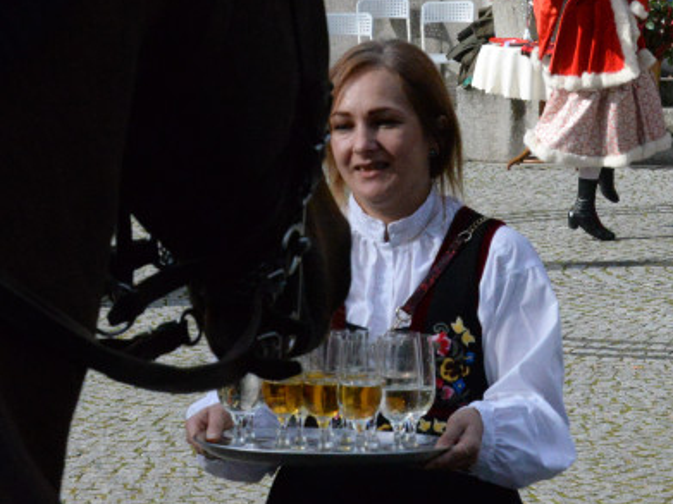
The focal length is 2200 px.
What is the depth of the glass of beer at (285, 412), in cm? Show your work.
Edge pixels: (277, 380), (289, 445)
Real size: about 9.9 cm
Apparent size = sqrt((289 - 277)^2 + (445 - 380)^2) = 66 px
Depth = focal length * real size / apparent size = 2200 * 9.9 / 66 = 330.0 cm
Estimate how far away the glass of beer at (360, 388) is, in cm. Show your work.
Edge pixels: (348, 328), (358, 447)
Real size: about 17.7 cm
Apparent size = sqrt((358 - 348)^2 + (447 - 328)^2) = 119 px
Depth = focal length * real size / apparent size = 2200 * 17.7 / 119 = 327.2 cm
